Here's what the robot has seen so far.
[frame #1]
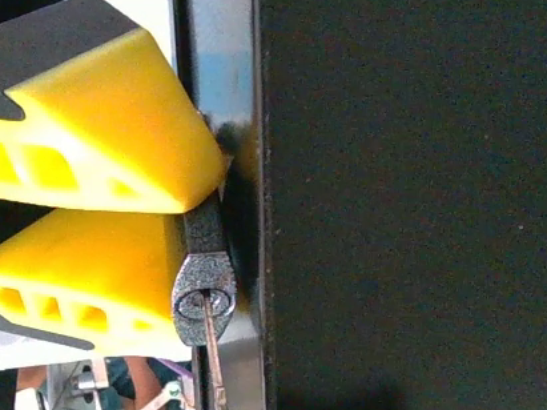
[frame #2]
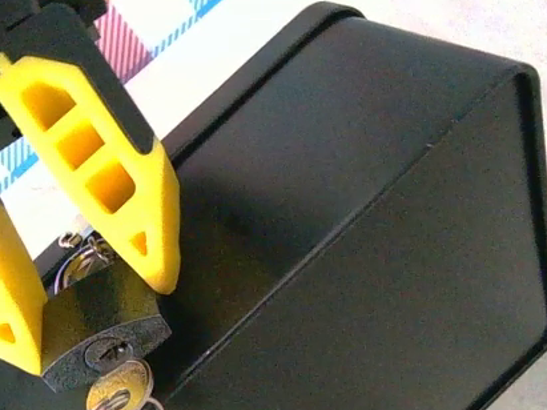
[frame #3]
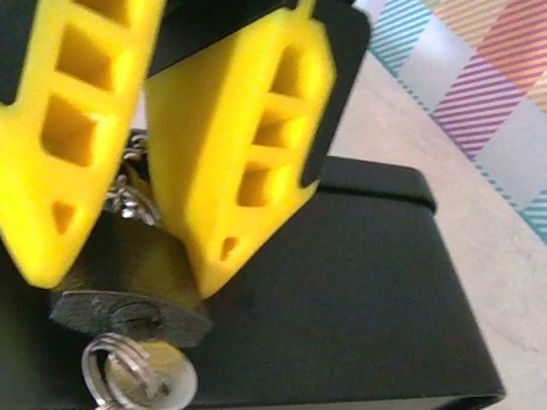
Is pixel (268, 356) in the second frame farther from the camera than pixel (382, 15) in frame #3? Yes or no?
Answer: No
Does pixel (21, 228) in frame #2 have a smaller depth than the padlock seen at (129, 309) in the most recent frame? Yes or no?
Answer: No
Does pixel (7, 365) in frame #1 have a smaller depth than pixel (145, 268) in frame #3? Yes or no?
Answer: No
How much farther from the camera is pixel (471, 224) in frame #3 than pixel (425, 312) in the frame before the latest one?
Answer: 35.5 centimetres
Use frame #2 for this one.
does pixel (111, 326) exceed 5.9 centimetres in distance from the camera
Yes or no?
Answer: Yes
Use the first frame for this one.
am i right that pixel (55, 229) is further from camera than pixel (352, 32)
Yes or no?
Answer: Yes
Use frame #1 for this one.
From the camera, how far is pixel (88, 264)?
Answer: Roughly 12.4 centimetres
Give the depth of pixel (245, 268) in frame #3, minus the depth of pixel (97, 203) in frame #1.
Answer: 4.6 centimetres
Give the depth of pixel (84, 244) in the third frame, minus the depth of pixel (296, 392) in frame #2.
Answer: -5.5 centimetres
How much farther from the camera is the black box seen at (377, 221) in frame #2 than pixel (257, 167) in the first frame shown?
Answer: 4.1 centimetres
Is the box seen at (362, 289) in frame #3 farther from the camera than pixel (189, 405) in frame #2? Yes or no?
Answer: Yes
